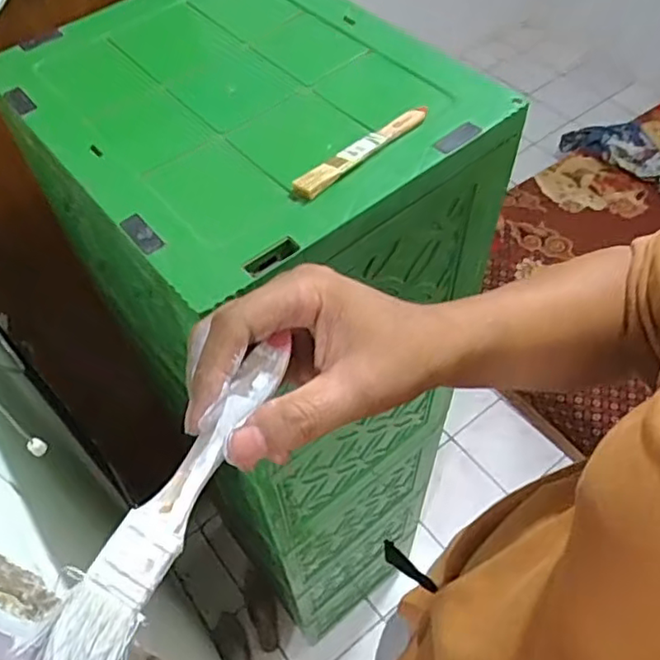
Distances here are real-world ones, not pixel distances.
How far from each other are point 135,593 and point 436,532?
2026 mm

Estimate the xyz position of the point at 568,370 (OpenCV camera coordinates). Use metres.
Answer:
(0.159, 0.026, 0.424)

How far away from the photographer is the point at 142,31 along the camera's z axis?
0.761 meters

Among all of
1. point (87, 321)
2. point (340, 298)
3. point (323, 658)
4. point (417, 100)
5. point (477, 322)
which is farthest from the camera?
point (323, 658)

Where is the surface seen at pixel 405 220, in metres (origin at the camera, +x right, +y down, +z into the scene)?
(0.077, -0.113, 0.643)

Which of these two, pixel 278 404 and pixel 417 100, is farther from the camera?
pixel 417 100

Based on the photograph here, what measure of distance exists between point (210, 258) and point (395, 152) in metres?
0.212

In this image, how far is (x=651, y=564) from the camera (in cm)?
25.0

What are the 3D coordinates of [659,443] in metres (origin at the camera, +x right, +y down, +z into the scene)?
(0.138, 0.047, 0.269)

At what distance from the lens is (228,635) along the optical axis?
195.2cm

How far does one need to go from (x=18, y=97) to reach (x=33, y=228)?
452mm

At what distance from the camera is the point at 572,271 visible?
0.433 meters

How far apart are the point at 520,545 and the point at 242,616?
1.782 meters

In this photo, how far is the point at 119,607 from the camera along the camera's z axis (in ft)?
0.764

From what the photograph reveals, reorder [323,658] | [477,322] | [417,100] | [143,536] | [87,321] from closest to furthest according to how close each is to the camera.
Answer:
[143,536]
[477,322]
[417,100]
[87,321]
[323,658]

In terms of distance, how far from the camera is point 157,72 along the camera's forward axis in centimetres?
75.9

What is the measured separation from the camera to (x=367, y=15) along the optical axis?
73.5 cm

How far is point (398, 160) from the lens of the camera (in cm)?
60.3

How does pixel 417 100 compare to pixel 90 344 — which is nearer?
pixel 417 100

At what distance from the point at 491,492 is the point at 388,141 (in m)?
1.763

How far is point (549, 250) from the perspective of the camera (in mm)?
2735

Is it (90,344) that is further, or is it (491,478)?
(491,478)

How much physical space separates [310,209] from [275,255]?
2.17 inches
